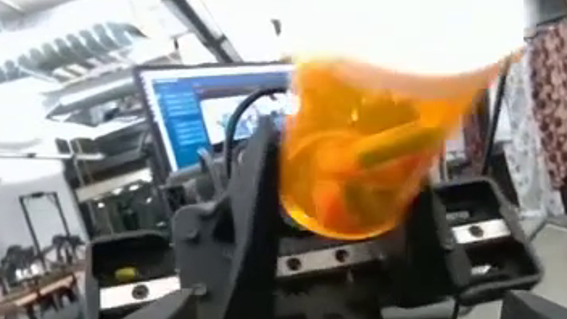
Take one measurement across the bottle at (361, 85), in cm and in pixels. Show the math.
Actual size: about 4.0 cm
Endpoints: (291, 82), (483, 91)
Apparent size = sqrt((483 - 291)^2 + (91 - 82)^2) = 192 px
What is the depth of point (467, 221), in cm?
23.8
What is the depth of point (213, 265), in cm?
19.0
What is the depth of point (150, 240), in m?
0.22
